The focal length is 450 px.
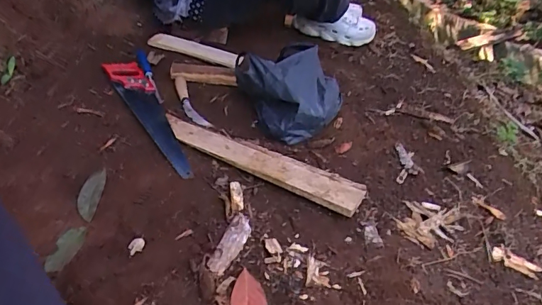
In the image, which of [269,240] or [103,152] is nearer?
[269,240]

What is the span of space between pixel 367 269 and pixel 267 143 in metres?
0.389

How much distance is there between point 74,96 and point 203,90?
0.321 meters

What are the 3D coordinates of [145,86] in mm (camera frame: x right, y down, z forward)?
(-327, -172, 1162)

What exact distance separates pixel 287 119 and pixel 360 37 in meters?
0.572

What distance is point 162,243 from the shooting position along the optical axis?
2.543 feet

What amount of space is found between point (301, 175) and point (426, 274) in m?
0.290

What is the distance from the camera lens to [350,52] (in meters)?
1.414

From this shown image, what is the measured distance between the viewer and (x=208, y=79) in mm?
1229

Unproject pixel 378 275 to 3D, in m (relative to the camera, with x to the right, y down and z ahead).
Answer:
(0.178, 0.204, 0.742)

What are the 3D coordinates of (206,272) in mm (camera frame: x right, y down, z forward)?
(-106, 198, 735)

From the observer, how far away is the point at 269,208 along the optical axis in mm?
874

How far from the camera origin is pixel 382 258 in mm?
776

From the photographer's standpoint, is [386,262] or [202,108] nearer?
[386,262]

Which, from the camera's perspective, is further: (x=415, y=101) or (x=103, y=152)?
(x=415, y=101)

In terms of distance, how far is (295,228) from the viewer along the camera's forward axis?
0.836m

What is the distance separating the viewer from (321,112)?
1050mm

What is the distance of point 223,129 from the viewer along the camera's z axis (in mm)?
1055

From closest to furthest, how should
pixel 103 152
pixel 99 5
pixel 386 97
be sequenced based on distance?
pixel 103 152 → pixel 386 97 → pixel 99 5

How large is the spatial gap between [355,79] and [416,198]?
51.1cm

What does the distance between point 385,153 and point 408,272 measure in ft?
1.116

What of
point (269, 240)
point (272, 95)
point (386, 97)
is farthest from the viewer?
point (386, 97)

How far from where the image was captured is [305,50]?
1.109 metres
